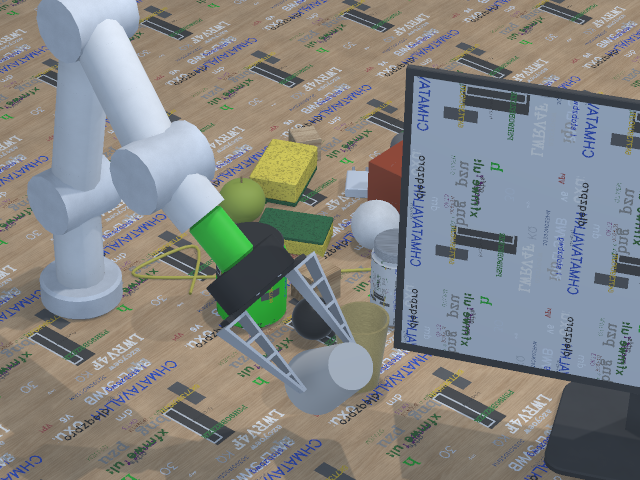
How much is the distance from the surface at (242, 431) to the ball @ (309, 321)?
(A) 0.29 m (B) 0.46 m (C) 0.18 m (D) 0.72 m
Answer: (C)
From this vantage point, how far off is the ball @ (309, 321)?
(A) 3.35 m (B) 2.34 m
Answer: (B)
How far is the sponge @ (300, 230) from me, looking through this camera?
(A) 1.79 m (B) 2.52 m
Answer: (B)
